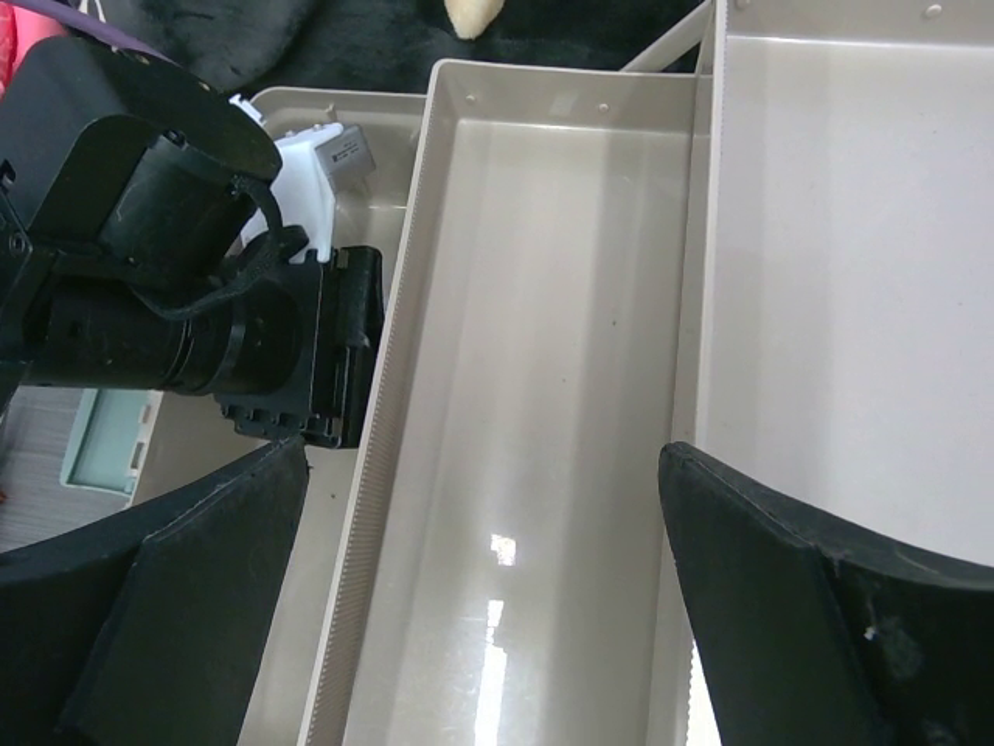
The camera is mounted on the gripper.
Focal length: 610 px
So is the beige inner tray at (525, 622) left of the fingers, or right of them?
right
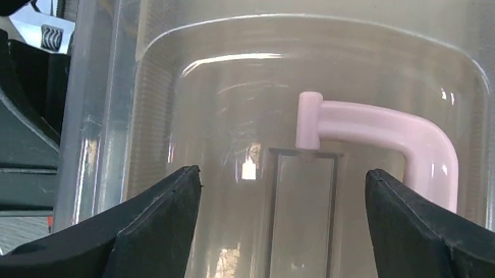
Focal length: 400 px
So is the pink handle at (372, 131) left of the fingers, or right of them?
right
